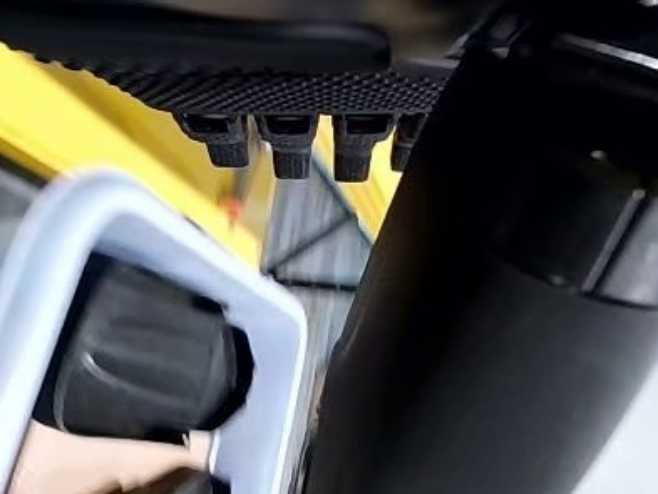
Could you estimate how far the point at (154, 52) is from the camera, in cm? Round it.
6 centimetres
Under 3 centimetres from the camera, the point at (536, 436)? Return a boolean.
false
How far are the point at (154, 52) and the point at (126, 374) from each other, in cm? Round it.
40 centimetres
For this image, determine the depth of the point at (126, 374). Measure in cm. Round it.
41 centimetres
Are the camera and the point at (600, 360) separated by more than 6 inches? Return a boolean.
false
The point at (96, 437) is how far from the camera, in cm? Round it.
41 centimetres
